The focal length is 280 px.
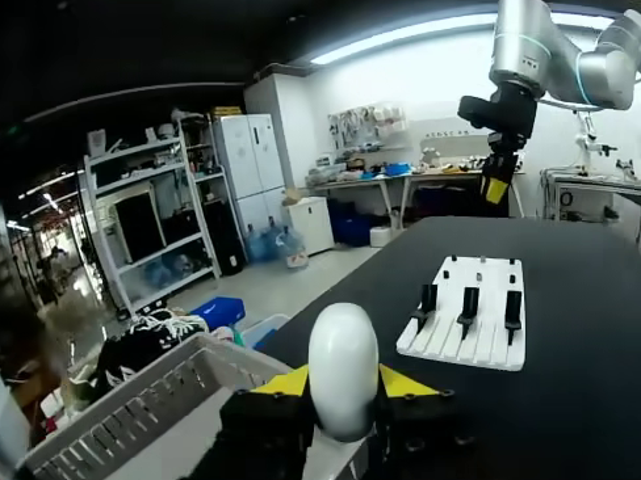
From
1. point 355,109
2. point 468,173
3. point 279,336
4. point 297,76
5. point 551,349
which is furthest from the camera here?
point 297,76

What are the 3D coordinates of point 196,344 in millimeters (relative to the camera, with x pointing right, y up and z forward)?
(-152, -121, 292)

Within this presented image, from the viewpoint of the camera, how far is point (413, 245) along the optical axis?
0.664 metres

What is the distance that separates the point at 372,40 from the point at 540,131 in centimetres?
215.2

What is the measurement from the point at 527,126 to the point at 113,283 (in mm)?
3361

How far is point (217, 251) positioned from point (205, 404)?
3064mm

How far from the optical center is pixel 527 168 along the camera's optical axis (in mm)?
2335

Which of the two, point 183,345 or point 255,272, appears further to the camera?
point 255,272

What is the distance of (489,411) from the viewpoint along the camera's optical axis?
186 millimetres

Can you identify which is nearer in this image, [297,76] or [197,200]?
[197,200]

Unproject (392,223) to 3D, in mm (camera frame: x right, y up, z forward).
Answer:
(775, 185, 2947)

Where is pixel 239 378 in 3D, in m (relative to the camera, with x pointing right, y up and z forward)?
(-0.091, -0.147, 0.264)

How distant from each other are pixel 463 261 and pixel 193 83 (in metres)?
4.080

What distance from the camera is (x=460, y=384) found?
0.231 metres

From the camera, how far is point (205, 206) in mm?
3046

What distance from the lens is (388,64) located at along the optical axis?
3059mm

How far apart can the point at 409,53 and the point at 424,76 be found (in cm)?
41.5

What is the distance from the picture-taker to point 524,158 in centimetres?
232.3

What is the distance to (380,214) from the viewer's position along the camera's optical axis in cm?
351.0

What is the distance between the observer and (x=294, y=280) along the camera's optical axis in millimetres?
2597

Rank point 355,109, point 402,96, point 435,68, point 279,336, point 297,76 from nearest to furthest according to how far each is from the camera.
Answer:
point 279,336 → point 435,68 → point 402,96 → point 355,109 → point 297,76

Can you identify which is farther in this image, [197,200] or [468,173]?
[197,200]

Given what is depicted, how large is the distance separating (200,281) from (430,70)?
12.522 ft
